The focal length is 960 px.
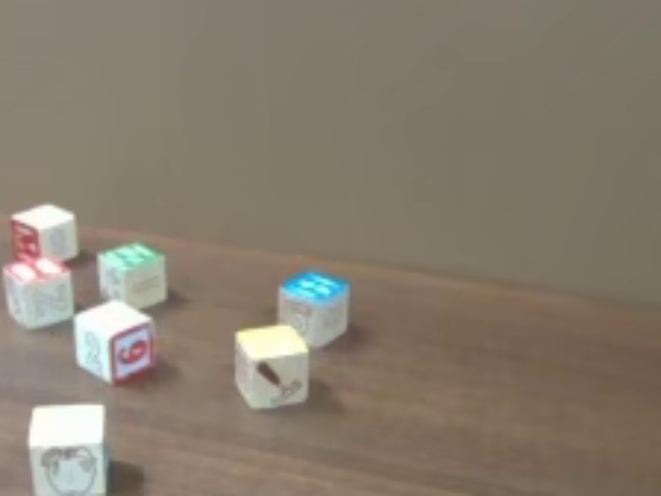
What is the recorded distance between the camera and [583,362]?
54.0 centimetres

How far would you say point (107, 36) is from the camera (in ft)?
2.123

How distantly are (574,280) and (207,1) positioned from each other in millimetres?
298

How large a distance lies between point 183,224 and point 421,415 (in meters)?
0.276

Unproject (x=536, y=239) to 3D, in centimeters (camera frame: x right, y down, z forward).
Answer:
(13.3, -0.5, 62.0)

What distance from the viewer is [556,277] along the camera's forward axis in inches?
24.69

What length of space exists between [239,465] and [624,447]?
18.6 cm

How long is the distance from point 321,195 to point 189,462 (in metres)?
0.261

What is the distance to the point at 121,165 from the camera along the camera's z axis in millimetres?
681

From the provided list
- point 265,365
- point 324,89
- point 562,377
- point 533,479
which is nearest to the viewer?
point 533,479

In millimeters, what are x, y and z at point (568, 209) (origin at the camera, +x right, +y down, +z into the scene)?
(151, -24, 608)

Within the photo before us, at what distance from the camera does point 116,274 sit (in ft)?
1.850

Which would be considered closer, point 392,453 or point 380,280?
point 392,453

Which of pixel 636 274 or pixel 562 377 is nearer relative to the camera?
pixel 562 377

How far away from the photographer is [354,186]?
641mm

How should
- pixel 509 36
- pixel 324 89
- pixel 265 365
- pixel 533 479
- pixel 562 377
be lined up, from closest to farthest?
pixel 533 479 < pixel 265 365 < pixel 562 377 < pixel 509 36 < pixel 324 89

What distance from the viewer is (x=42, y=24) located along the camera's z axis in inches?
25.82

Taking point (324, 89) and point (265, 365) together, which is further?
point (324, 89)

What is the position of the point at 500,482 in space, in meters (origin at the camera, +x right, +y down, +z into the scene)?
(0.077, 0.107, 0.428)

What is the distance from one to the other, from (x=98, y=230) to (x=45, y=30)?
14.3 cm

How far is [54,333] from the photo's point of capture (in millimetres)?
543

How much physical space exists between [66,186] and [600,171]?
37.6 centimetres

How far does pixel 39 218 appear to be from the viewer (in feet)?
2.053
